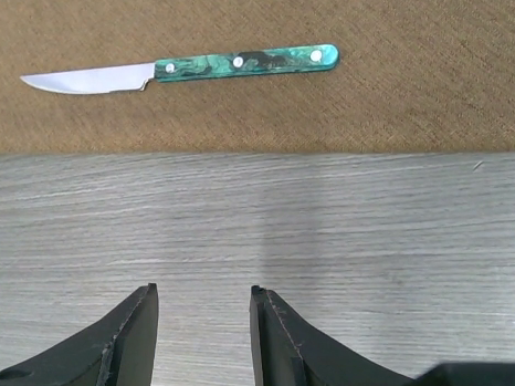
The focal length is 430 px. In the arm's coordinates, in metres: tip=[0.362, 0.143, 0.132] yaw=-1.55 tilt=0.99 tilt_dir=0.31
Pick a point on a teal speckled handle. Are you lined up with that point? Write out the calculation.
Teal speckled handle: pixel (303, 59)
Spot straight below the gripper: (286, 290)
Offset right in the image ≈ 0.015 m
Offset up in the image ≈ 0.130 m
Image right, in the arm's axes = (cos(yaw), sin(yaw)) = (cos(-1.55), sin(-1.55)) = (0.021, -1.000)
Image up, in the arm's axes = (-sin(yaw), cos(yaw)) = (1.000, 0.021)
Move = offset right * image right + offset up * image up = 0.015 * (0.021, -1.000) + 0.130 * (1.000, 0.021) = (0.130, -0.012) m
Goal = tip + move = (0.362, 0.143) + (0.130, -0.012) = (0.492, 0.131) m
Distance to move = sqrt(0.130^2 + (-0.012)^2) = 0.131 m
Lined up (within 0.02 m)? 0.131 >= 0.02, so no
